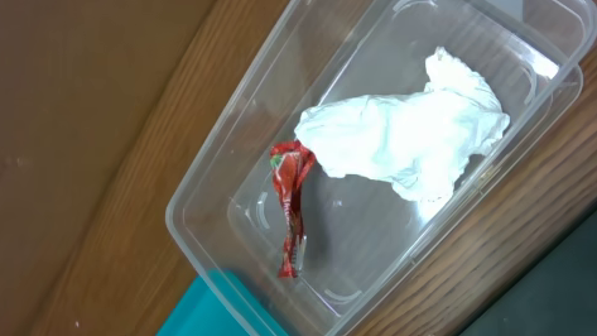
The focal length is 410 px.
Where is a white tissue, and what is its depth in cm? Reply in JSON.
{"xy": [400, 140], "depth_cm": 33.9}
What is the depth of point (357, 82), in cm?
39.6
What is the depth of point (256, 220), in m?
0.448
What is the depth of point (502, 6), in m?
0.328
